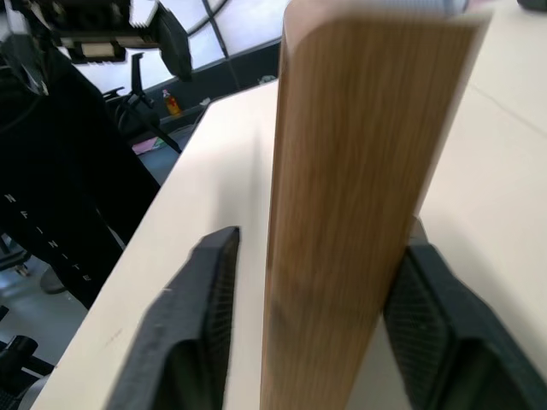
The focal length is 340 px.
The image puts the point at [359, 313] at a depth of 7.9 cm.
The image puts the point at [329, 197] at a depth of 6.5 cm.
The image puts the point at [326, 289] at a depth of 7.5 cm.
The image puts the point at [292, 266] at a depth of 7.4 cm.
